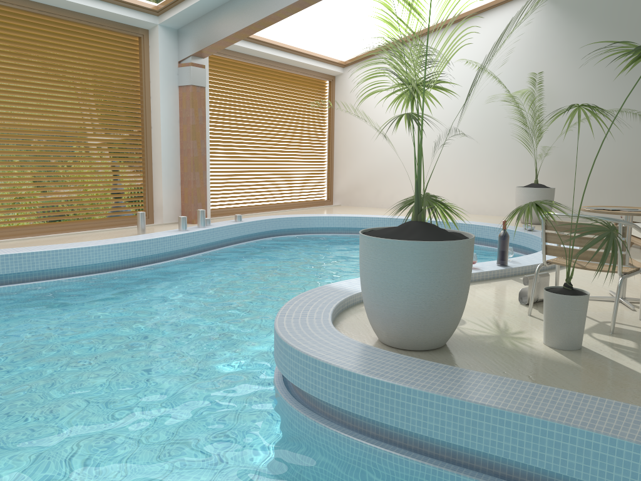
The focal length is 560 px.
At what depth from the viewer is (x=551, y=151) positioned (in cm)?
1050

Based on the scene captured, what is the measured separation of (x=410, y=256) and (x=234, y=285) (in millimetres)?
3254

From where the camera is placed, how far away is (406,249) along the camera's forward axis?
2922 mm

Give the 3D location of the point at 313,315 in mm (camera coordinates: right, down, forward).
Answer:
(-42, 478, 3514)

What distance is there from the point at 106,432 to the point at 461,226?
290 inches

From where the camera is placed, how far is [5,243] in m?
6.71

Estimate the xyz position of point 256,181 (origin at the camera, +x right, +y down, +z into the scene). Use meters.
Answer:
(-1.30, -1.20, 11.39)

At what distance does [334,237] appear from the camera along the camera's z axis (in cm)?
957

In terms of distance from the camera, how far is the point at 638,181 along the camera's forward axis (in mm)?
9756

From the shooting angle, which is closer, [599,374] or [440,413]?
[440,413]

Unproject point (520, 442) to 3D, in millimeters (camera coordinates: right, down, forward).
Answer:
(794, 802, 2205)

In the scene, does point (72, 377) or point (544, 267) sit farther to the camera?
point (544, 267)

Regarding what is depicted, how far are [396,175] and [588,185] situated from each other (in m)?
3.90

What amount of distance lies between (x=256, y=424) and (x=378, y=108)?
1052cm

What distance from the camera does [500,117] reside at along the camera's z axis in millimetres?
10952

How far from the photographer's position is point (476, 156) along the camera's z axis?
11307mm

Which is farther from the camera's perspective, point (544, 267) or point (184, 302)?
point (544, 267)

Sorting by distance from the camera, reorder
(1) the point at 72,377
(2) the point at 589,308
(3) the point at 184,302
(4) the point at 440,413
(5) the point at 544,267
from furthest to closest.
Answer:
(5) the point at 544,267 → (3) the point at 184,302 → (2) the point at 589,308 → (1) the point at 72,377 → (4) the point at 440,413

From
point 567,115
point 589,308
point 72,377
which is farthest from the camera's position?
point 567,115

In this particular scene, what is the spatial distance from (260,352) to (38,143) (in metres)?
5.50

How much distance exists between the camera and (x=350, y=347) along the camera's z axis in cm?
293

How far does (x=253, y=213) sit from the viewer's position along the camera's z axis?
10.6 meters

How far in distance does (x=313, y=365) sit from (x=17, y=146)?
628 cm
